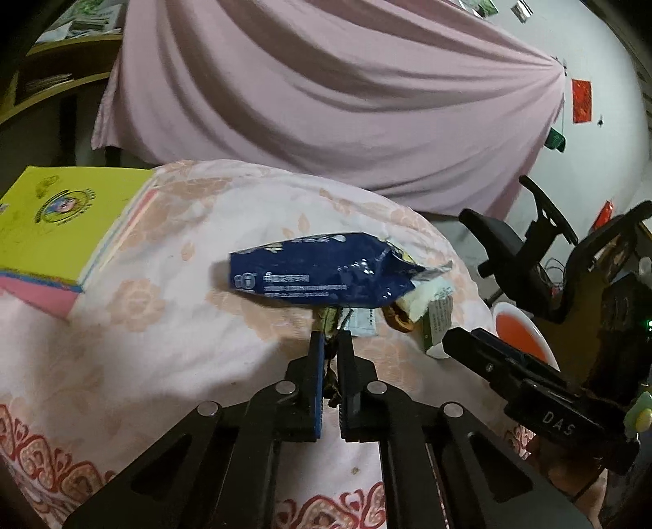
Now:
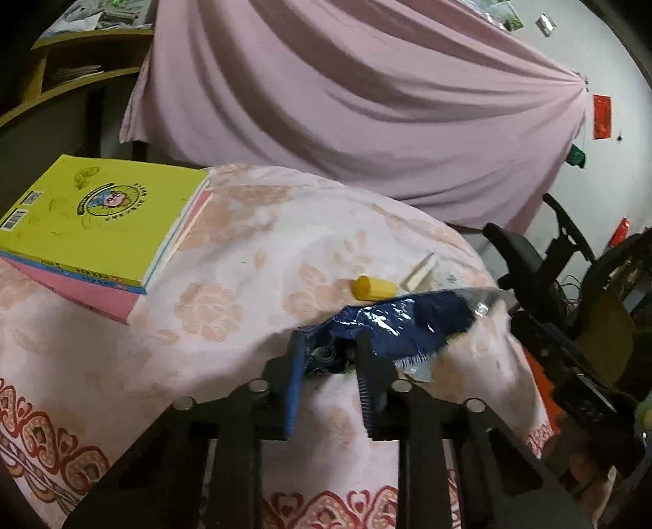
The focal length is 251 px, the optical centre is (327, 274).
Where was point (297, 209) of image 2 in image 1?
[233, 199]
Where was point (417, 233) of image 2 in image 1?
[370, 217]
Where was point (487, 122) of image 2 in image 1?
[460, 108]
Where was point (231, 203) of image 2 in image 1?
[172, 199]
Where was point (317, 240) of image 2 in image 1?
[251, 229]
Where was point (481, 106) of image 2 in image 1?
[453, 92]
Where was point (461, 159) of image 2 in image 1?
[434, 147]
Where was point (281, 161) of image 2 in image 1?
[249, 157]
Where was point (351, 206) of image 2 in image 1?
[294, 193]
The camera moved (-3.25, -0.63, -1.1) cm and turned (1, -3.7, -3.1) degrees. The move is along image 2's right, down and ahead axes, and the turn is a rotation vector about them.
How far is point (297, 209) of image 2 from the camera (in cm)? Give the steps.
Same point in image 1: (233, 199)
Lens distortion: too large to triangulate
Estimated depth ≈ 18.8 cm
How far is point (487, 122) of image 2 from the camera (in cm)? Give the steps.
Same point in image 1: (460, 108)
Lens distortion: too large to triangulate
Estimated depth ≈ 72.4 cm
